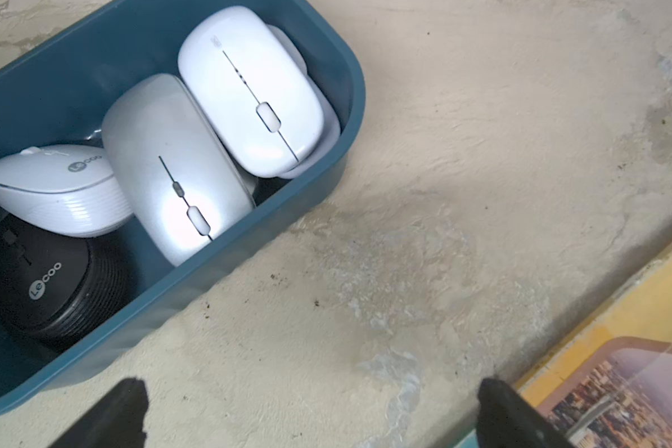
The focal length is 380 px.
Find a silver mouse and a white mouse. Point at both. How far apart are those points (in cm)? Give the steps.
Silver mouse: at (176, 173), depth ≈ 20.0 cm
White mouse: at (56, 185), depth ≈ 20.3 cm
Gap in the image plane ≈ 6.6 cm
Depth gap = 20.3 - 20.0 = 0.3 cm
Straight-line distance = sqrt(gap in the image plane^2 + depth gap^2) = sqrt(6.6^2 + 0.3^2) = 6.6 cm
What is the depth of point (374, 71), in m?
0.270
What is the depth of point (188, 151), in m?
0.203
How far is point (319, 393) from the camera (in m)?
0.198
